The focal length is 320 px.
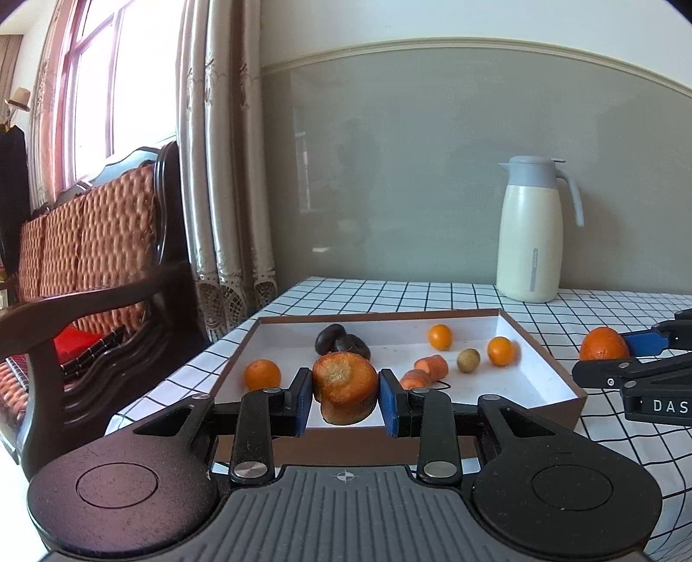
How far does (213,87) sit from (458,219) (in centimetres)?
63.1

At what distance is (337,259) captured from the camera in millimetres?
776

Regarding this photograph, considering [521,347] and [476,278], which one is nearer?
[521,347]

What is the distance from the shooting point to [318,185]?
734 millimetres

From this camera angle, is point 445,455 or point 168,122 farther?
point 168,122

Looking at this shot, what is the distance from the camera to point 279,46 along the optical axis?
650 millimetres

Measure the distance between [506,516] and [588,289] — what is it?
0.785 m

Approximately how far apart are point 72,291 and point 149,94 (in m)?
0.820

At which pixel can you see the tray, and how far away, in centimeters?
(558, 381), 25.9 centimeters

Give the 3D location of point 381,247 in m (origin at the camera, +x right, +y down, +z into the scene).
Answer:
(0.081, -0.119, 0.736)

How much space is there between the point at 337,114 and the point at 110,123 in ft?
3.775

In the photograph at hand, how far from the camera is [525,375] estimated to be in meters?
0.330

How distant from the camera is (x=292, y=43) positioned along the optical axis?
0.638 metres

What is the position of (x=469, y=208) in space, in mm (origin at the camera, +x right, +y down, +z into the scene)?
(268, -198, 648)

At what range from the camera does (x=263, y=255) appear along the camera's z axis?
748 millimetres

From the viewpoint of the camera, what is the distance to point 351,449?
0.748 feet

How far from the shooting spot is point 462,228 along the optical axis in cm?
66.7

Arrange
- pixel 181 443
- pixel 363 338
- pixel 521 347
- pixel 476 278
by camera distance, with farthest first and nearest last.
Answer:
pixel 476 278
pixel 363 338
pixel 521 347
pixel 181 443
